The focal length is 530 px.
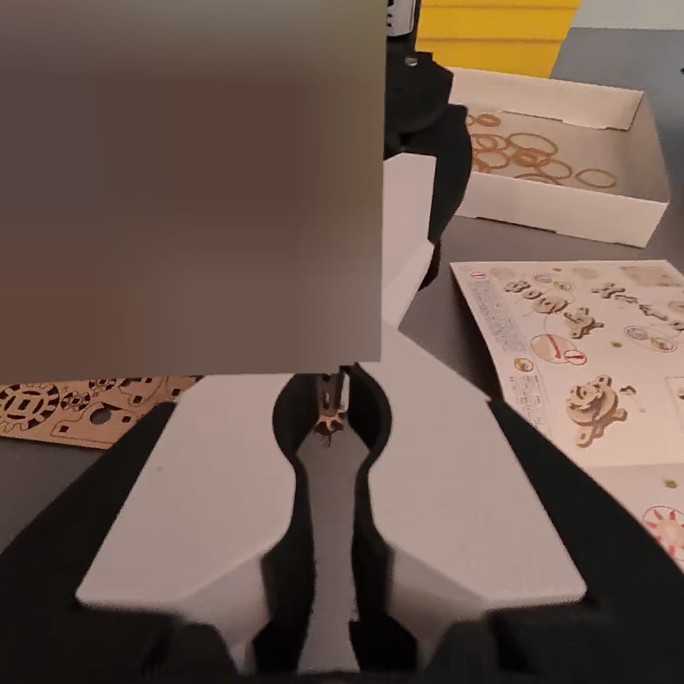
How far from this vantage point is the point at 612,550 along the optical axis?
70mm

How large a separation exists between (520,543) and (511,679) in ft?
0.067

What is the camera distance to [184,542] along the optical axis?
0.070 meters

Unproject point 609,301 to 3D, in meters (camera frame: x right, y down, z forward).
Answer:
(0.150, -0.023, 0.300)

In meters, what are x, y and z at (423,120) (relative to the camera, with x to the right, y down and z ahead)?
(0.032, -0.086, 0.208)

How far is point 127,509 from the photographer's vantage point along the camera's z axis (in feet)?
0.247

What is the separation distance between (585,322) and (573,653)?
25.1 centimetres

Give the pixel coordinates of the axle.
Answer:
(329,419)

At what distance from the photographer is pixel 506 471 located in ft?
0.267

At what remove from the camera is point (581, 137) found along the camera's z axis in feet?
1.508

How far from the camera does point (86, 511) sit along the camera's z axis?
7.5 centimetres

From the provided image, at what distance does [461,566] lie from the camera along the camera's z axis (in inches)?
2.66

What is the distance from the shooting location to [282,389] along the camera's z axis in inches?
3.90
